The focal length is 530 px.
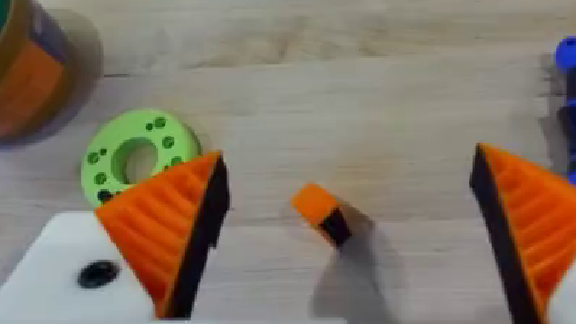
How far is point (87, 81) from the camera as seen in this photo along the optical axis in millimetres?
484

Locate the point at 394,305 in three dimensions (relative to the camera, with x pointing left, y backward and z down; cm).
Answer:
(-7.4, -36.9, 9.9)

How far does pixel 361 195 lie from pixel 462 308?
105 millimetres

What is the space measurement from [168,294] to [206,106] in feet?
1.113

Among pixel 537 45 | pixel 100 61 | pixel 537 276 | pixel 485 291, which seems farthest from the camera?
pixel 100 61

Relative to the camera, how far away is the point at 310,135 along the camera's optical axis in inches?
16.59

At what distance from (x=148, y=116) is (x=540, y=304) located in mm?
369

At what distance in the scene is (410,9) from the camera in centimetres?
43.7

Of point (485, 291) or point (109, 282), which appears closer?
point (109, 282)

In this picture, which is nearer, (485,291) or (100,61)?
(485,291)

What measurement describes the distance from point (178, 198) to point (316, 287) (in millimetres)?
248

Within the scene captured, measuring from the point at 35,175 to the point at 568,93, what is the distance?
0.427m

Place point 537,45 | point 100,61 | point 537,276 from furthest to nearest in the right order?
point 100,61 > point 537,45 > point 537,276

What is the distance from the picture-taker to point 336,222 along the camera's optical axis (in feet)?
1.087

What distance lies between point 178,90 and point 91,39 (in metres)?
0.107

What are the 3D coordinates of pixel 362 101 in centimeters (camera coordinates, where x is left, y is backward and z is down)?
(-6.0, -42.0, -4.8)

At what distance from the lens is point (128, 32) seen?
49.2 centimetres

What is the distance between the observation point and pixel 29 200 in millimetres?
457

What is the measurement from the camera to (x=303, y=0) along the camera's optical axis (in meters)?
0.463

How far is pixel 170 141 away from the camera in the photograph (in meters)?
0.429

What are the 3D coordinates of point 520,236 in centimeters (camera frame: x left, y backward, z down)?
(-6.0, -13.3, 1.9)

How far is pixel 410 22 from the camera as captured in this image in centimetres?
43.3

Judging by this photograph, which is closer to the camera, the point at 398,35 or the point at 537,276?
the point at 537,276
